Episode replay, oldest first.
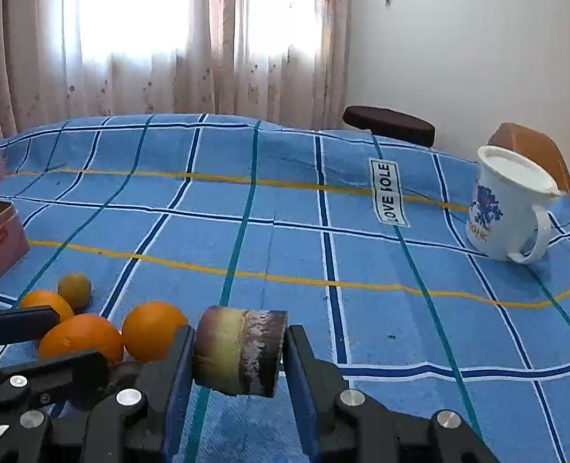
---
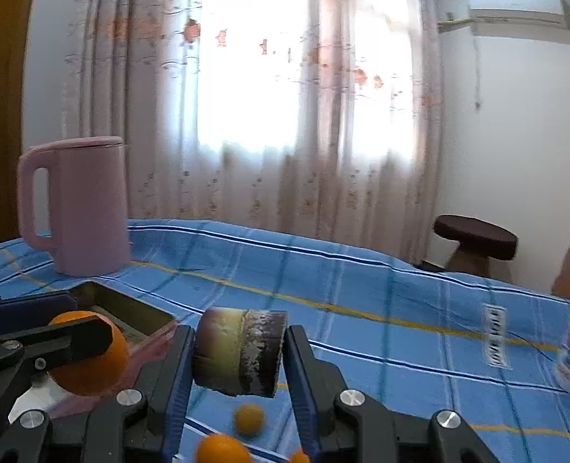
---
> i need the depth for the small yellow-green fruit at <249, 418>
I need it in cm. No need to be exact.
22
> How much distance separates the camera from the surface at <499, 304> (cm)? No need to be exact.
37
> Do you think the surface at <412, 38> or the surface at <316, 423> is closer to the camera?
surface at <316, 423>
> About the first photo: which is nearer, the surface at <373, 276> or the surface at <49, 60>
surface at <373, 276>
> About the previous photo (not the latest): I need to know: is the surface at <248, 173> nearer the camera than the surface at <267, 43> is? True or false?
true
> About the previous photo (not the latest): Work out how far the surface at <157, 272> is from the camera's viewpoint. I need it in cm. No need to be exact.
23
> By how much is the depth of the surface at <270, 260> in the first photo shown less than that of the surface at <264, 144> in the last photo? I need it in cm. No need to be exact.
110
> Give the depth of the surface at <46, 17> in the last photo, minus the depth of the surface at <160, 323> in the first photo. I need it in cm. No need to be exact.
56
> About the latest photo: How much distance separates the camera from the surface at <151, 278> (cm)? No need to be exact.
46
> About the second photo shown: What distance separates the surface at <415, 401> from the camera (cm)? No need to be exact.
26
